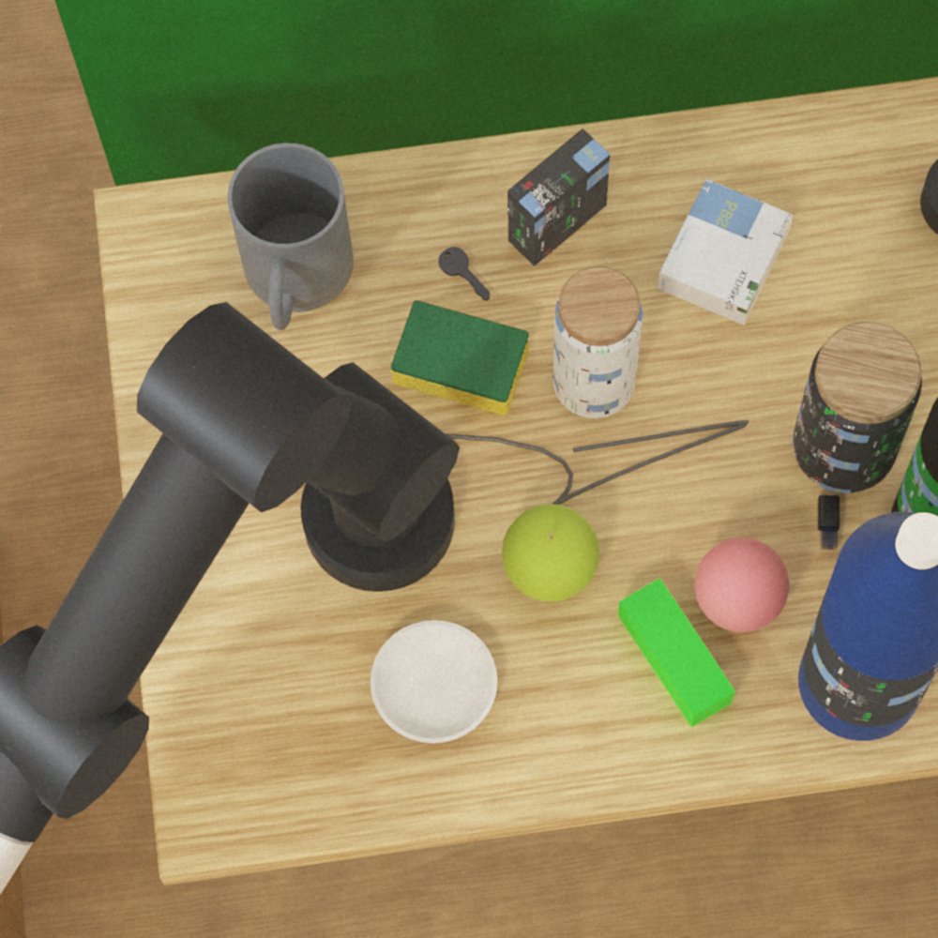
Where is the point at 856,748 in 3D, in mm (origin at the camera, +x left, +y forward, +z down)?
(-273, 1782, 197)

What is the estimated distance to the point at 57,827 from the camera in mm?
2543

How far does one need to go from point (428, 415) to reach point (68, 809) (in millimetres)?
442

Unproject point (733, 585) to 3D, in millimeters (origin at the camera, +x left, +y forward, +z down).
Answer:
(-183, 1760, 81)

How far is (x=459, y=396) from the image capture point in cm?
186.8

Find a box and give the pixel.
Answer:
(558,197)

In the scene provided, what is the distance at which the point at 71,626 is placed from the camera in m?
1.54

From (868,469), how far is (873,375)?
3.99 inches

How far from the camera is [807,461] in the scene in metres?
1.83

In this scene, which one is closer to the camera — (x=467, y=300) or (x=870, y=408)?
(x=870, y=408)

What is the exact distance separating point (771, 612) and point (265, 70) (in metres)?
0.66

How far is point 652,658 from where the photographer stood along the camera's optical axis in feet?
5.87

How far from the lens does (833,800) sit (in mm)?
2537

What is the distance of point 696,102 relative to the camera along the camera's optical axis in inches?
88.62

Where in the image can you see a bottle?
(875,629)

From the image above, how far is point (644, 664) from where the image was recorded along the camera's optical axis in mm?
1807

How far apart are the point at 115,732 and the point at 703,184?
64.3 cm

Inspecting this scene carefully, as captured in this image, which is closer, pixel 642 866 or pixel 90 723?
pixel 90 723

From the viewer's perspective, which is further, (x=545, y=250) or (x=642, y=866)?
(x=642, y=866)
